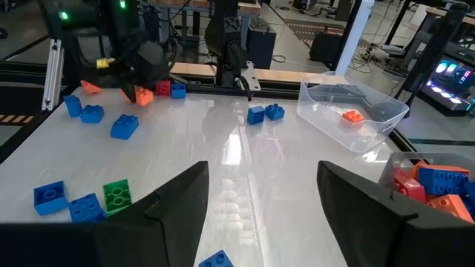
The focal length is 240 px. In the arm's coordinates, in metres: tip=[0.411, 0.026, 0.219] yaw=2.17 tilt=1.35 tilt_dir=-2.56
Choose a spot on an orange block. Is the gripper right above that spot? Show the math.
Orange block: at (447, 203)
Spot straight below the gripper: below the picture
Gap right in the picture ≈ 0.262 m
Gap up in the picture ≈ 0.116 m
Picture right, in the arm's axes = (cos(yaw), sin(yaw)) = (cos(2.17), sin(2.17)) = (-0.564, 0.826)
Picture up, in the arm's axes = (-sin(yaw), cos(yaw)) = (-0.826, -0.564)
Move = gap right × picture right + gap up × picture up = 0.262 × (-0.564, 0.826) + 0.116 × (-0.826, -0.564) = (-0.244, 0.151) m
New position = tip + move = (0.411, 0.026) + (-0.244, 0.151) = (0.167, 0.177) m
Length of the move = √((-0.244)² + 0.151²) = 0.287 m
Lined up (within 0.02 m)? 0.287 ≥ 0.02, so no
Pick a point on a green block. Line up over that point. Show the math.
Green block: at (116, 189)
Spot straight below the gripper: below the picture
Gap right in the picture ≈ -0.156 m
Gap up in the picture ≈ 0.147 m
Picture right, in the arm's axes = (cos(yaw), sin(yaw)) = (cos(2.17), sin(2.17)) = (-0.564, 0.826)
Picture up, in the arm's axes = (-sin(yaw), cos(yaw)) = (-0.826, -0.564)
Move = gap right × picture right + gap up × picture up = -0.156 × (-0.564, 0.826) + 0.147 × (-0.826, -0.564) = (-0.033, -0.212) m
New position = tip + move = (0.411, 0.026) + (-0.033, -0.212) = (0.378, -0.186) m
Length of the move = √((-0.033)² + (-0.212)²) = 0.215 m
Lined up to begin with (within 0.02 m)? 0.215 ≥ 0.02, so no
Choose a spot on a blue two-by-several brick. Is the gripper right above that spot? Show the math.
Blue two-by-several brick: at (442, 182)
Spot straight below the gripper: below the picture
Gap right in the picture ≈ 0.267 m
Gap up in the picture ≈ 0.141 m
Picture right, in the arm's axes = (cos(yaw), sin(yaw)) = (cos(2.17), sin(2.17)) = (-0.564, 0.826)
Picture up, in the arm's axes = (-sin(yaw), cos(yaw)) = (-0.826, -0.564)
Move = gap right × picture right + gap up × picture up = 0.267 × (-0.564, 0.826) + 0.141 × (-0.826, -0.564) = (-0.267, 0.141) m
New position = tip + move = (0.411, 0.026) + (-0.267, 0.141) = (0.144, 0.167) m
Length of the move = √((-0.267)² + 0.141²) = 0.302 m
Lined up (within 0.02 m)? 0.302 ≥ 0.02, so no
